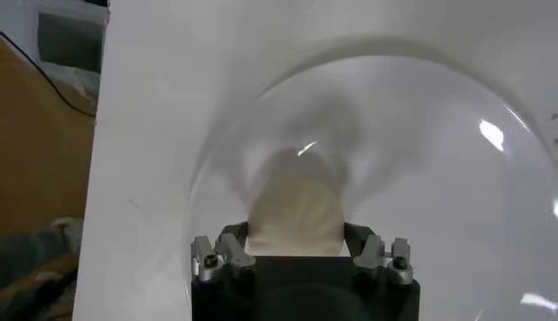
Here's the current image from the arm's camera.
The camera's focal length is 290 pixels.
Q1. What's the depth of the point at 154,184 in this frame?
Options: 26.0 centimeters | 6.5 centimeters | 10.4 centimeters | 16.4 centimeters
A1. 26.0 centimeters

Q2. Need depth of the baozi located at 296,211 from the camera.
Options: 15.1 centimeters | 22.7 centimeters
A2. 22.7 centimeters

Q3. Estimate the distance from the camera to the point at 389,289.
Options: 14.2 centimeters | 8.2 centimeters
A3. 14.2 centimeters

